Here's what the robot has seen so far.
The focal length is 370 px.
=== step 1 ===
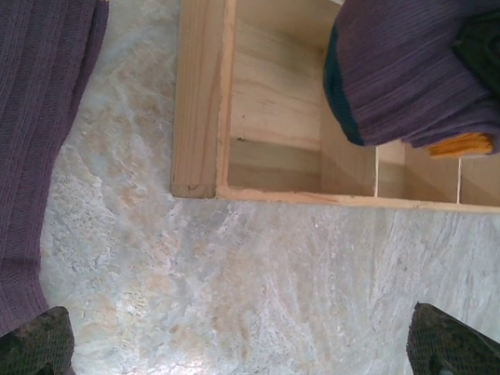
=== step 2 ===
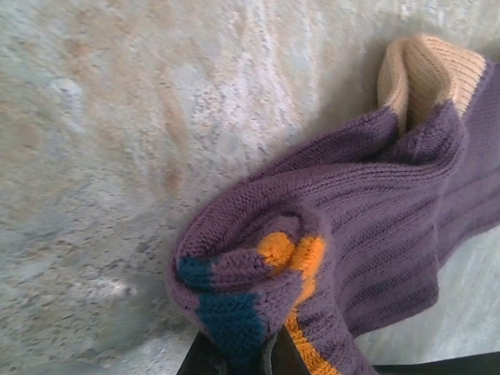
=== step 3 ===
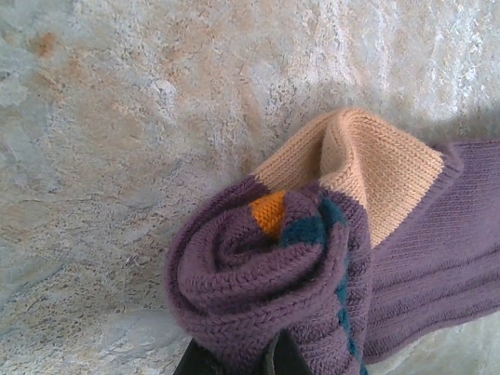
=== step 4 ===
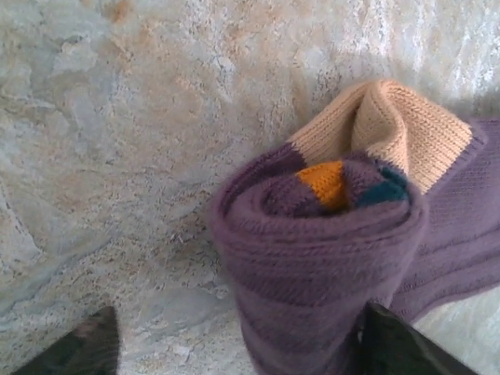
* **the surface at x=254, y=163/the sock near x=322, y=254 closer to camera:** The sock near x=322, y=254
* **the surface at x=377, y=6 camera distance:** 10.4 centimeters
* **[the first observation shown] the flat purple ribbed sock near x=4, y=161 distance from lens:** 14.4 centimeters
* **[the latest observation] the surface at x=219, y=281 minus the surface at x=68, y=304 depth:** 2.1 centimeters
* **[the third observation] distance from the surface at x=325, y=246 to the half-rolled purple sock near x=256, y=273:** 1.8 centimeters
